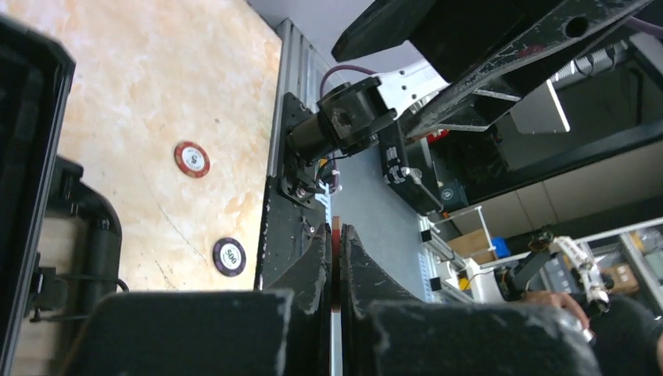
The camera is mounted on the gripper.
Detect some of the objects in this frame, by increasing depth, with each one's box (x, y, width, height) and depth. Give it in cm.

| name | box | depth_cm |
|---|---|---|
| black plastic tray | [0, 15, 75, 360] | 21.6 |
| black poker chip | [213, 237, 33, 40] | 34.0 |
| red poker chip | [174, 141, 36, 37] | 34.5 |
| cardboard box | [447, 229, 50, 36] | 358.0 |
| blue object | [492, 237, 19, 21] | 362.5 |

